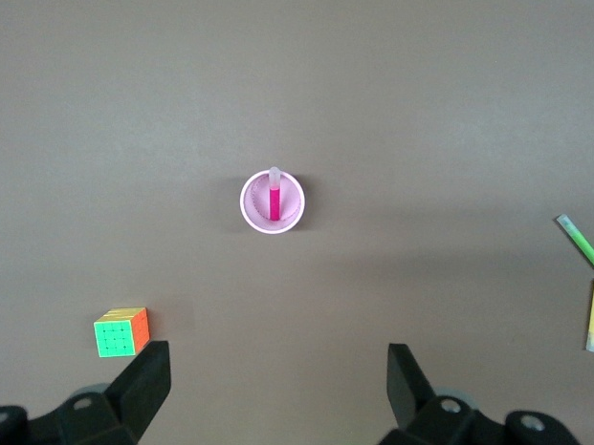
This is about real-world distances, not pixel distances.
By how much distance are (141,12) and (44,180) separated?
0.313m

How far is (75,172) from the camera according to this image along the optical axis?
61.1 centimetres

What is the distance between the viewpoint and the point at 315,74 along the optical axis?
0.585 meters

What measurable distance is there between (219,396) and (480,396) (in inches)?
18.60

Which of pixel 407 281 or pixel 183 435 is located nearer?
pixel 407 281

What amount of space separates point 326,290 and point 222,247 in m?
0.192

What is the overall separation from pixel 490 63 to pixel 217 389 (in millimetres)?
716

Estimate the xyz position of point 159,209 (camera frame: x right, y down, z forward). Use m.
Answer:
(-0.229, -0.021, 0.619)

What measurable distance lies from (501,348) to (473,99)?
0.432 meters

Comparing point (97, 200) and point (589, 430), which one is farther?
point (589, 430)

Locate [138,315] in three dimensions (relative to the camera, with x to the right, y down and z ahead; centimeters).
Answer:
(-26.3, 15.5, 61.5)

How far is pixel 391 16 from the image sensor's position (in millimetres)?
571

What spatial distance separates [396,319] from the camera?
640 mm

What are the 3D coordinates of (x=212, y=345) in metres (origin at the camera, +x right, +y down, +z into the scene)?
(-0.148, 0.217, 0.651)

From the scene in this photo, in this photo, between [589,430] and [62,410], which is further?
[589,430]

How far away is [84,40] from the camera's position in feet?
1.908

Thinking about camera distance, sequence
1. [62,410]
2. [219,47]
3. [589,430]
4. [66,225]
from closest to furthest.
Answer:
[62,410], [219,47], [66,225], [589,430]

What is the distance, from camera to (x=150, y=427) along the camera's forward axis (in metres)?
0.676

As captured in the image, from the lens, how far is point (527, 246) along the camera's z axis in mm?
621

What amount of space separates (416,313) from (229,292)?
326mm

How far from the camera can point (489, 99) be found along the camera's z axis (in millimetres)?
587

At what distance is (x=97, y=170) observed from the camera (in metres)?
0.610

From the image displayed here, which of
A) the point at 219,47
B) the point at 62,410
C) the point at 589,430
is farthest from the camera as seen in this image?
the point at 589,430
